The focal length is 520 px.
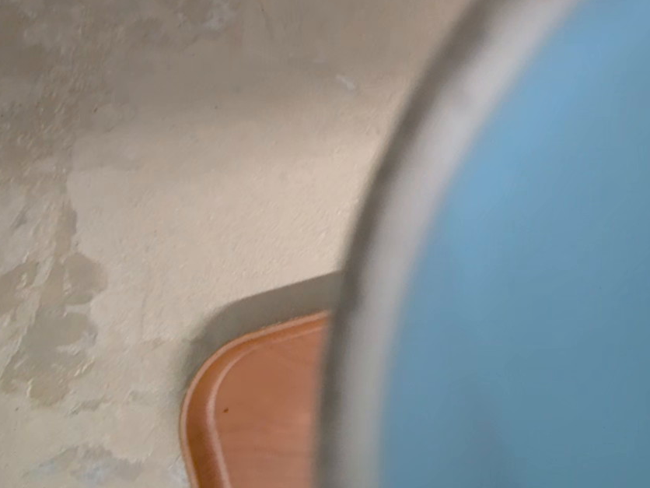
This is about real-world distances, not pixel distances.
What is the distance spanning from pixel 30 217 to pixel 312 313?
11.5 cm

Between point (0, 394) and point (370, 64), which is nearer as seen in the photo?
point (370, 64)

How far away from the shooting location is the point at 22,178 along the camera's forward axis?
0.239m

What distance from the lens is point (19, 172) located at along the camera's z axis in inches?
9.40

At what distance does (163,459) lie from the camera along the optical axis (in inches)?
9.85

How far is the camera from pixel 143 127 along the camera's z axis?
9.14 inches

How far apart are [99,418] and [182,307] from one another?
0.052 meters

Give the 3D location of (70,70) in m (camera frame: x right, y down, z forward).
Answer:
(-0.098, -0.066, 0.232)

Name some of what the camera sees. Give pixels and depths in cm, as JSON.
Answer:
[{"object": "tray", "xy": [256, 451], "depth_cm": 24.3}]

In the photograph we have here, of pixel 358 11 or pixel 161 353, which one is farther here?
pixel 161 353

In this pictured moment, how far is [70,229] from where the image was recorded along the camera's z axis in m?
0.240

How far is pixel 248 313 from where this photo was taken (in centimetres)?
23.9

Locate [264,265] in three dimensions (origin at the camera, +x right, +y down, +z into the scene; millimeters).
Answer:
(-23, 7, 236)

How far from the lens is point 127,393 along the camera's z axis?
0.248 m

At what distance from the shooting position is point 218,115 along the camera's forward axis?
22.9cm

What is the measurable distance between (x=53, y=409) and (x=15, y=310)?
40 millimetres

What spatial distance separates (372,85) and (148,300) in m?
0.123
